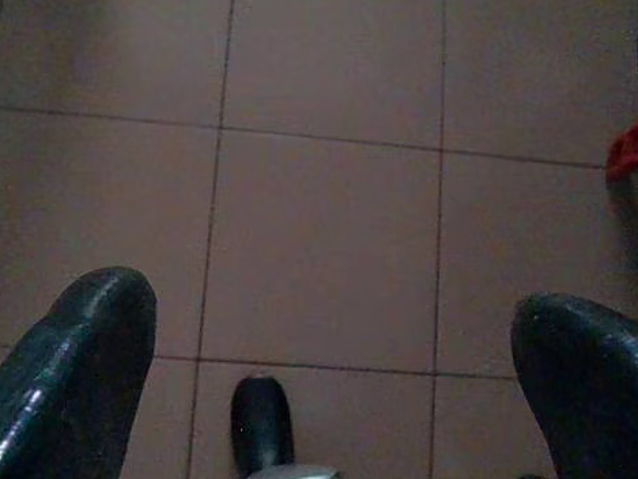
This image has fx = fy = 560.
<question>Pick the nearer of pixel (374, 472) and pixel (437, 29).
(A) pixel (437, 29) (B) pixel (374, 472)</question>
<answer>B</answer>
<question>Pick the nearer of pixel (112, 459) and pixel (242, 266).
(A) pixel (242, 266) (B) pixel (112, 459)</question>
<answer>B</answer>
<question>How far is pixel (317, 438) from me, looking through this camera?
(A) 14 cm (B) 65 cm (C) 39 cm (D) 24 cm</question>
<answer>B</answer>
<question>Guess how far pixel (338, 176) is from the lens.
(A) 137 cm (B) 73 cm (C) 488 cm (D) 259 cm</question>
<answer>B</answer>
